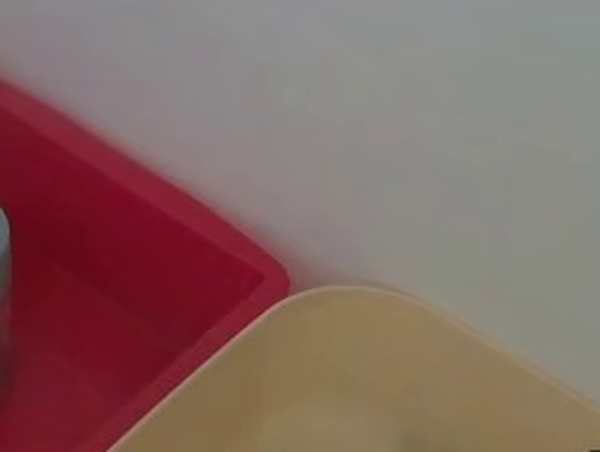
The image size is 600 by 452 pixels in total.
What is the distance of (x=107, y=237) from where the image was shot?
31.0 centimetres

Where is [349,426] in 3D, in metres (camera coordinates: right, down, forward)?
(0.020, 0.082, 0.302)

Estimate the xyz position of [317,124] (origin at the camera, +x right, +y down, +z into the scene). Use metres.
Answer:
(0.007, -0.036, 0.277)

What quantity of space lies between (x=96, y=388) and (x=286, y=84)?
135mm

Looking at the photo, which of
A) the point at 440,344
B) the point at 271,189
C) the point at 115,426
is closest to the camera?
the point at 115,426

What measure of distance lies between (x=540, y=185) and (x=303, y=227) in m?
0.102

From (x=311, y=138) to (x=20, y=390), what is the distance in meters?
0.143

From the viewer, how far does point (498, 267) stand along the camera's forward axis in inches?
10.14

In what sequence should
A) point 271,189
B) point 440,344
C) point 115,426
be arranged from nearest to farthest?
point 115,426 < point 440,344 < point 271,189

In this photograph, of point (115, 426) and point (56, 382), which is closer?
point (115, 426)

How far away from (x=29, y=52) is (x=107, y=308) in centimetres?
11.4

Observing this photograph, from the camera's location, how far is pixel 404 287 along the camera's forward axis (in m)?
0.285

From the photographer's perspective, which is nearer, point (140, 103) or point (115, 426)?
point (115, 426)

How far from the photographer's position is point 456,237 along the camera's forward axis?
263mm

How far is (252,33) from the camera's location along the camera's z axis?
0.909 feet

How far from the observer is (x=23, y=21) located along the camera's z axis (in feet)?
1.099

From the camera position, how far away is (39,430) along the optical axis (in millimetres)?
277

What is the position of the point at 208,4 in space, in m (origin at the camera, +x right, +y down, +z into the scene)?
(-0.031, -0.078, 0.283)

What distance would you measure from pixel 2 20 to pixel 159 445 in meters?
0.206

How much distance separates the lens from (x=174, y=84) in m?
0.308

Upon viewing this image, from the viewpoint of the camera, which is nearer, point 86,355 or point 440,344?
point 440,344

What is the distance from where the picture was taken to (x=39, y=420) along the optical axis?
0.918ft

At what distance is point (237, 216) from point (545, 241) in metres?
0.131
